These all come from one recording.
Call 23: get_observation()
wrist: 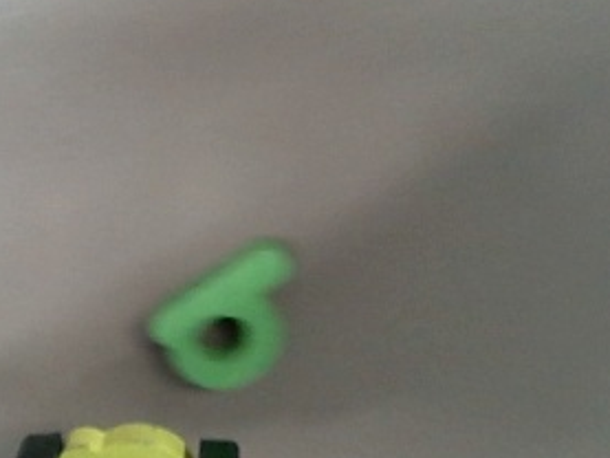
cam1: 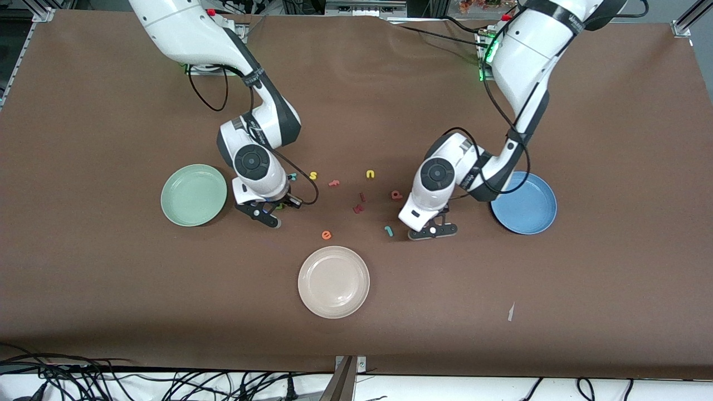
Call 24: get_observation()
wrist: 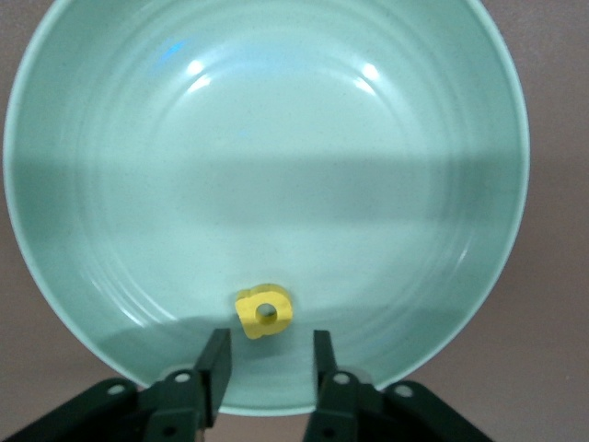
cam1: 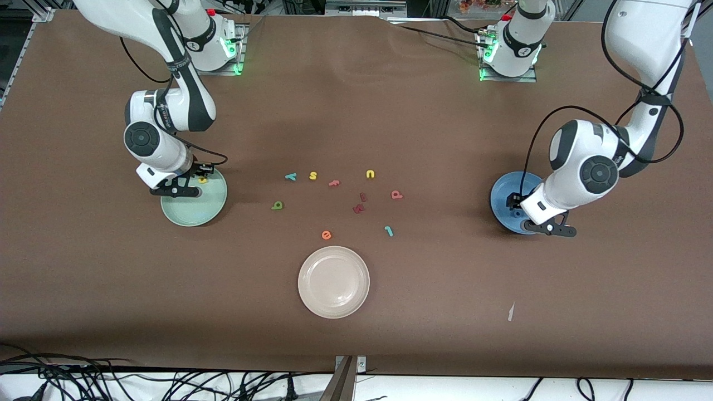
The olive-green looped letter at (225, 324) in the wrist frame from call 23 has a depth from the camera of 0.193 m.
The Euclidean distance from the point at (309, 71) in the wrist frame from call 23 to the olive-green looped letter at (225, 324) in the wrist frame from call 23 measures 0.059 m.
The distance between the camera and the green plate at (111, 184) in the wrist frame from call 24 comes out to 0.145 m.
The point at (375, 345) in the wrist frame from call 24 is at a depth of 0.178 m.
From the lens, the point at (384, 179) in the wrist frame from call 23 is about 0.193 m away.
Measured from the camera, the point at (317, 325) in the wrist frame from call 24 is 0.178 m away.
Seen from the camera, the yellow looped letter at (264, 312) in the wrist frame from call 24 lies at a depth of 0.173 m.
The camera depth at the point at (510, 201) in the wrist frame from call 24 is 0.150 m.
